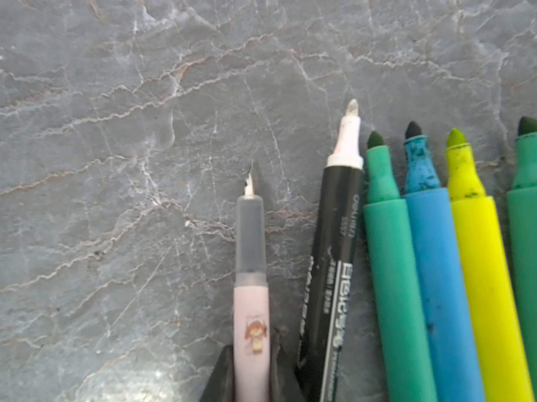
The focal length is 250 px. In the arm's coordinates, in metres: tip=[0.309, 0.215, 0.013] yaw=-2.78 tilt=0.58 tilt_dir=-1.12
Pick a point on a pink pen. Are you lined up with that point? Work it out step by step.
Pink pen: at (251, 309)
Spot straight below the gripper: (249, 356)
Offset right in the picture ~ 0.001 m
Offset up in the picture ~ 0.020 m
Picture right, in the arm's axes = (cos(yaw), sin(yaw)) = (cos(-2.78), sin(-2.78)) = (-0.935, -0.354)
Picture up, in the arm's axes = (-sin(yaw), cos(yaw)) = (0.354, -0.935)
Move = offset right * picture right + offset up * picture up = 0.001 * (-0.935, -0.354) + 0.020 * (0.354, -0.935) = (0.006, -0.019) m
Target = tip + move = (0.309, 0.215) + (0.006, -0.019) = (0.315, 0.196) m
Length of the move = sqrt(0.006**2 + (-0.019)**2) = 0.01992 m
Lined up (within 0.02 m)? 0.01992 < 0.02, so yes
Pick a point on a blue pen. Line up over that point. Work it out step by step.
Blue pen: at (450, 339)
Spot straight below the gripper: (249, 356)
Offset right in the picture ~ 0.067 m
Offset up in the picture ~ 0.010 m
Picture right, in the arm's axes = (cos(yaw), sin(yaw)) = (cos(-2.78), sin(-2.78)) = (-0.935, -0.354)
Picture up, in the arm's axes = (-sin(yaw), cos(yaw)) = (0.354, -0.935)
Move = offset right * picture right + offset up * picture up = 0.067 * (-0.935, -0.354) + 0.010 * (0.354, -0.935) = (-0.059, -0.033) m
Target = tip + move = (0.309, 0.215) + (-0.059, -0.033) = (0.250, 0.182) m
Length of the move = sqrt((-0.059)**2 + (-0.033)**2) = 0.068 m
Lined up before moving (within 0.02 m)? 0.068 >= 0.02, so no
